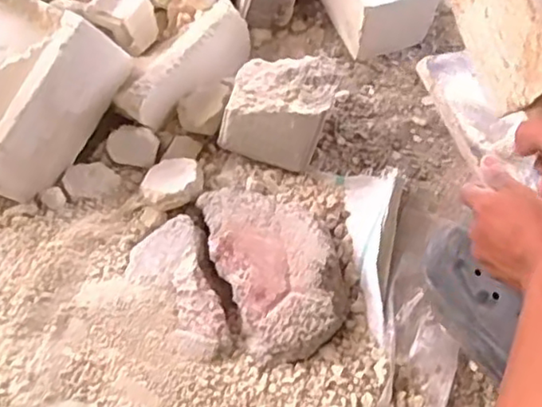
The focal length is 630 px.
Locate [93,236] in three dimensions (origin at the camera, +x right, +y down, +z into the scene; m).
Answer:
(-0.181, 0.034, 0.650)

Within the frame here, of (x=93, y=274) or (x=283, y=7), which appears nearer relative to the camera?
(x=93, y=274)

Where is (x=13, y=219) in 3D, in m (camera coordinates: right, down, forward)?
(-0.271, 0.016, 0.674)

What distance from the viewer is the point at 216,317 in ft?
1.967

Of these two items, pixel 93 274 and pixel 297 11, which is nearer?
pixel 93 274

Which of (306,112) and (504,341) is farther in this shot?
(306,112)

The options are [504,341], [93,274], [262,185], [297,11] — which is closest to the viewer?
[504,341]

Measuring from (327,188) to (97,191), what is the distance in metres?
0.250

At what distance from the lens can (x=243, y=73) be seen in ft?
2.246

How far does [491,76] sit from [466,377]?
0.963 feet

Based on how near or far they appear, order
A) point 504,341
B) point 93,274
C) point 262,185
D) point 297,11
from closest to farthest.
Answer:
point 504,341, point 93,274, point 262,185, point 297,11

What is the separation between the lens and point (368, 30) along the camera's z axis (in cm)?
76.4

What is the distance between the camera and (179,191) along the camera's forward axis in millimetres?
657

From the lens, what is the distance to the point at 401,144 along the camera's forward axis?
725 millimetres

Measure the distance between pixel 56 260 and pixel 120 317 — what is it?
3.47 inches

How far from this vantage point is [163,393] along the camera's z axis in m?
0.570

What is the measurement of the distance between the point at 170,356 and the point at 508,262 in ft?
1.024

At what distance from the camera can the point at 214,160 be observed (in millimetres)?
716

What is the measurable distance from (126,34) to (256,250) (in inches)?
12.50

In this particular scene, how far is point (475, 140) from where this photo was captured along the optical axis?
58.3 cm

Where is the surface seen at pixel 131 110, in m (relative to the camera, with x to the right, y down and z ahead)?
(-0.150, -0.100, 0.680)

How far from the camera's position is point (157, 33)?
769mm

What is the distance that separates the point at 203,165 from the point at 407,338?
29.0 centimetres
